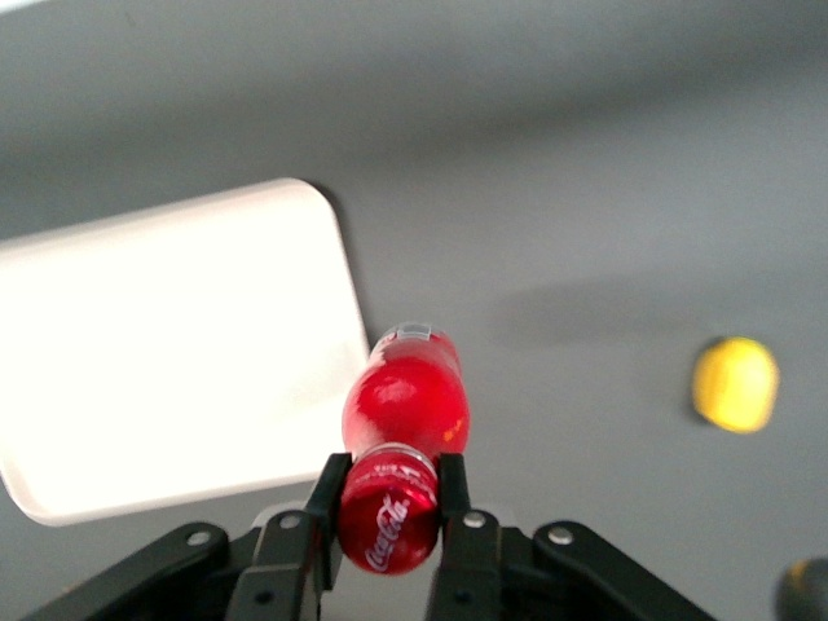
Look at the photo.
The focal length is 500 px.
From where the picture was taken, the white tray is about 0.443 m away.
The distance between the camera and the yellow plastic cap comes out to 0.413 m.
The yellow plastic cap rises 0.034 m from the work surface.
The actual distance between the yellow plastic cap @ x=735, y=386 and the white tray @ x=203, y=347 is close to 0.459 m.
